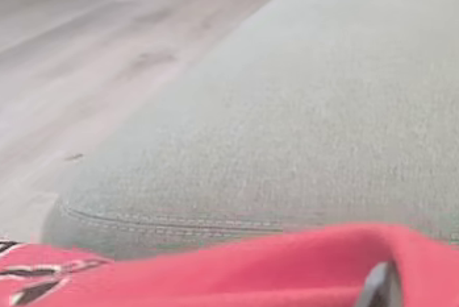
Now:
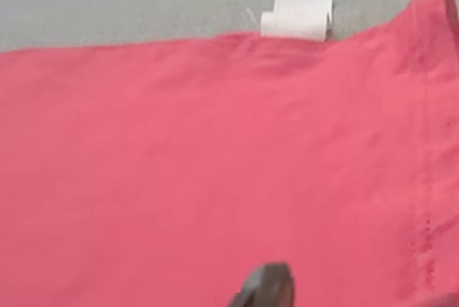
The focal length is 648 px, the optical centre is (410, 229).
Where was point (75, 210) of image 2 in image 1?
out of view
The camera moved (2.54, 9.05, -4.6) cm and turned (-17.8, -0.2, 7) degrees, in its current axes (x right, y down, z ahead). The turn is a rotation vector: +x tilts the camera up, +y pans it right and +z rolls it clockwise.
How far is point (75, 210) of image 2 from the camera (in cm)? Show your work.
Match in image 1: out of view, so can't triangulate
Estimated depth ≈ 19.8 cm
